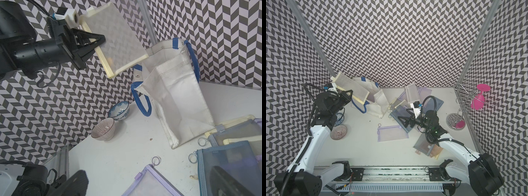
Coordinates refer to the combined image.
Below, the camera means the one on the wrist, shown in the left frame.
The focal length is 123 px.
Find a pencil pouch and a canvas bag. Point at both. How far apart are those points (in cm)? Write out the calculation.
Pencil pouch: at (117, 35), depth ≈ 32.4 cm
Canvas bag: at (174, 96), depth ≈ 32.5 cm
Difference in the image plane ≈ 21.3 cm
Depth difference = 32.5 − 32.4 = 0.1 cm
Distance = √(difference in the image plane² + depth difference²) = √(21.3² + 0.1²) = 21.3 cm
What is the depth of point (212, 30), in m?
0.461
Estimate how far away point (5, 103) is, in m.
0.486
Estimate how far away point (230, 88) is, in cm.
48.5
